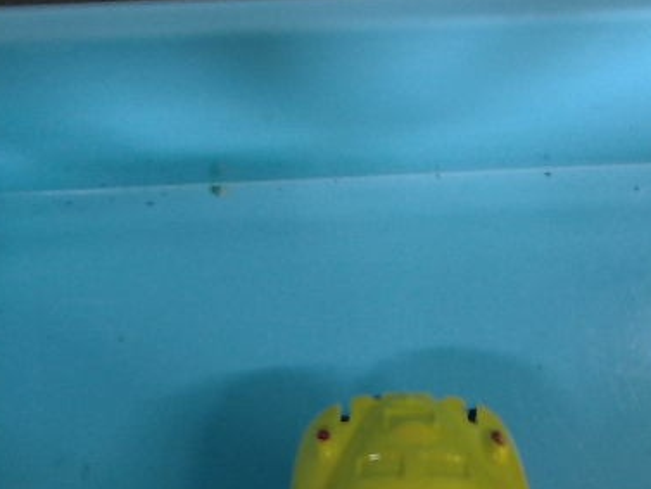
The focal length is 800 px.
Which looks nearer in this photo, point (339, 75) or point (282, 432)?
point (339, 75)

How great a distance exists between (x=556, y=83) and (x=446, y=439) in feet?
0.222

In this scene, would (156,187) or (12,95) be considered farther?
(156,187)

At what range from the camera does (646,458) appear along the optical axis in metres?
0.194

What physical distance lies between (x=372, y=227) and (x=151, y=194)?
2.15 inches

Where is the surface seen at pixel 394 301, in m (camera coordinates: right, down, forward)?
(0.017, 0.014, 0.195)

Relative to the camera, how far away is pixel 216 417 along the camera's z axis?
0.194 metres

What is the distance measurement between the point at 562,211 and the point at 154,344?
0.345ft

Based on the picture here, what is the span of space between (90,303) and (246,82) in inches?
3.83

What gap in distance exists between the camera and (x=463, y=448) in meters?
0.148

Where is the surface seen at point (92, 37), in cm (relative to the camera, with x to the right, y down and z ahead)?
(-2.8, -2.5, 9.7)

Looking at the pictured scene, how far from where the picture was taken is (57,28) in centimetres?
9.6

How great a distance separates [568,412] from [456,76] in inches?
4.26

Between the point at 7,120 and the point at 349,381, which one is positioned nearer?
the point at 7,120

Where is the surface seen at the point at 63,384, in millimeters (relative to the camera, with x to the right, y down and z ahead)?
(-63, 34, 194)

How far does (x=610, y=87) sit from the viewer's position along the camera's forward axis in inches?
5.05

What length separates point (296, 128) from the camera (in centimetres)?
14.8

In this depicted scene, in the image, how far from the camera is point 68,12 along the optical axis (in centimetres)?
9.5

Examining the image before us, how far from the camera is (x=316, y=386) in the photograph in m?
0.194

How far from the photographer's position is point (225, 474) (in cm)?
19.3

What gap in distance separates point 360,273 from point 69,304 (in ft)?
0.232
